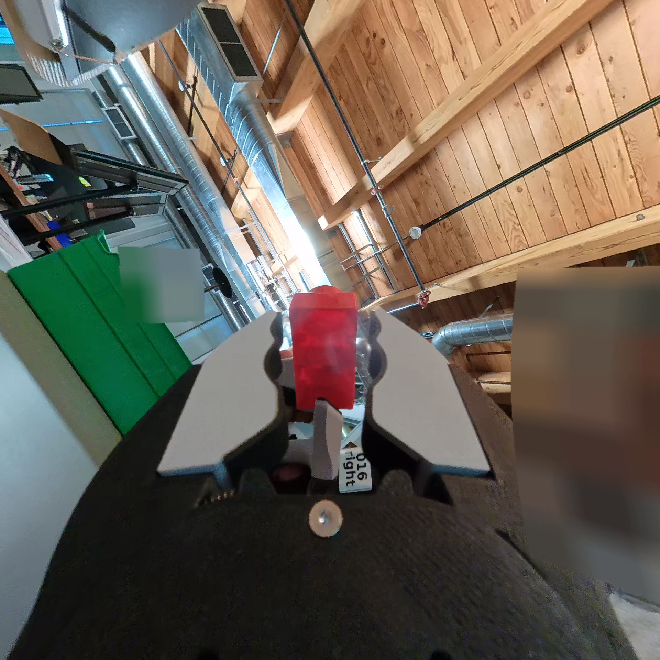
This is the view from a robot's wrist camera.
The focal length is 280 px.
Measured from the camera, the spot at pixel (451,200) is 2.55 metres away.
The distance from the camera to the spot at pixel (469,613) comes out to 0.04 metres.
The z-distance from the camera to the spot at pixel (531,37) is 1.48 metres.
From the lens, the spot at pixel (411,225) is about 2.94 metres away.
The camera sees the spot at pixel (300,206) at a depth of 2.95 metres.
